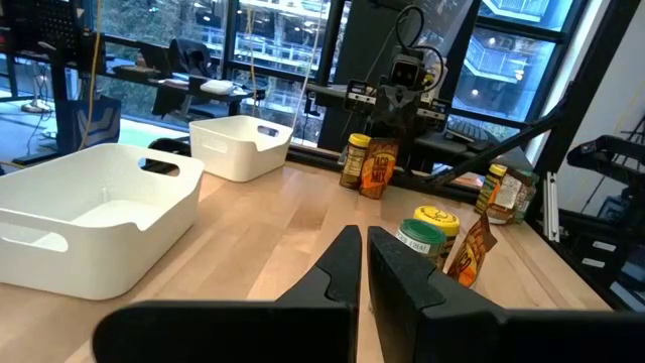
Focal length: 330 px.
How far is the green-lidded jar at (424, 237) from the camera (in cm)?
29.6
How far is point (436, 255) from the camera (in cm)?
30.0
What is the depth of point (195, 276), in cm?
34.2
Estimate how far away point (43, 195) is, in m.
0.336
